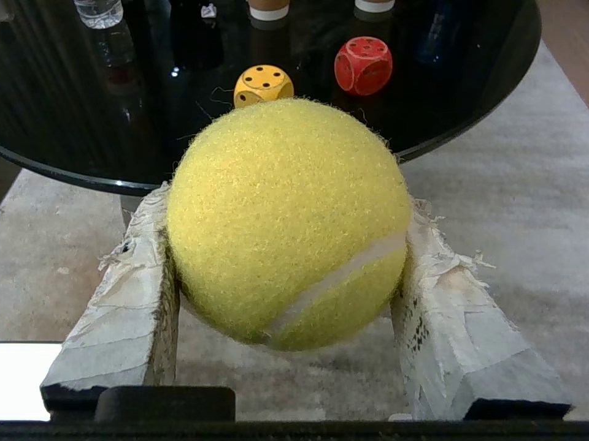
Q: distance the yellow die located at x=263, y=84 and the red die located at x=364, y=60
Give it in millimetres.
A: 121 mm
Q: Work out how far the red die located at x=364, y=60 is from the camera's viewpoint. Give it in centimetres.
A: 43.2 cm
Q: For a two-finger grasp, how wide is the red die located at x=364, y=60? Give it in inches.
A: 2.5 in
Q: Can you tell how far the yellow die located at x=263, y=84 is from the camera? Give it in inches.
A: 16.1 in
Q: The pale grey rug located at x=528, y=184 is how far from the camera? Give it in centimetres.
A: 92.2 cm
